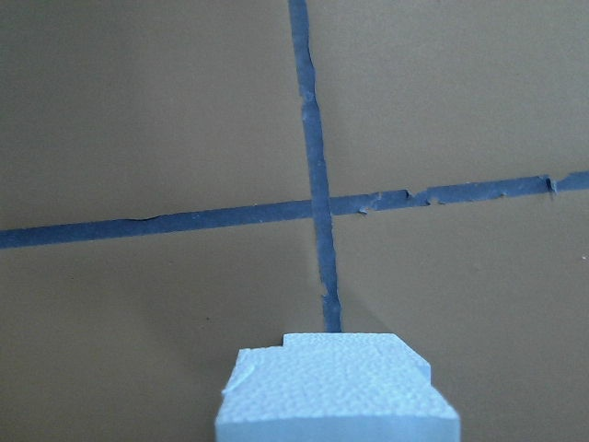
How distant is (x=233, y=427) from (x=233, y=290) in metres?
0.113

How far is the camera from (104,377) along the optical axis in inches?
8.85

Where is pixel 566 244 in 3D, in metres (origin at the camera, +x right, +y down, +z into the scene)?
(0.148, 0.011, 0.233)

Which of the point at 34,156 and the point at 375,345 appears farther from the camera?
the point at 34,156

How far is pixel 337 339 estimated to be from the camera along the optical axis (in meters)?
0.215

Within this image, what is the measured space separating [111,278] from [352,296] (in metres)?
0.128

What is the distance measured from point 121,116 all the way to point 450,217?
18.6cm

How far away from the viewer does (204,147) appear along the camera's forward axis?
23.1 cm

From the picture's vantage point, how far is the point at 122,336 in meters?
0.226

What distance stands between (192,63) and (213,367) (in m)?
0.164

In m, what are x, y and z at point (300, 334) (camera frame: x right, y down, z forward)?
(0.003, 0.059, 0.226)

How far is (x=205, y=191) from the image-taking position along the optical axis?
0.754 feet

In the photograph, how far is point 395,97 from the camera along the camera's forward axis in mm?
234

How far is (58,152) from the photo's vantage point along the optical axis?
0.752ft

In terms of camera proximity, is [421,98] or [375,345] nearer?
[375,345]

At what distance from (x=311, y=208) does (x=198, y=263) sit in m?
0.067

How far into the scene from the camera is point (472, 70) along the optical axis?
0.236 m

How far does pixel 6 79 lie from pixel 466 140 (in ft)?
0.825

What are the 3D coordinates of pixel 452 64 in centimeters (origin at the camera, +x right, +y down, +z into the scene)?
(8.7, -8.7, 23.6)

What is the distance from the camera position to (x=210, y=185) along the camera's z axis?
0.230 meters
